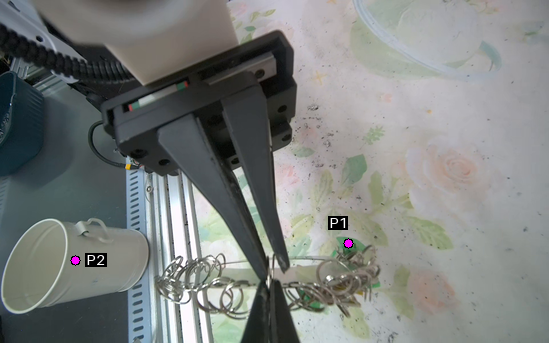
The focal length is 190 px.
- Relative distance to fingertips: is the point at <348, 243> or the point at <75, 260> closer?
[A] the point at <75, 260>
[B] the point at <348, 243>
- [B]
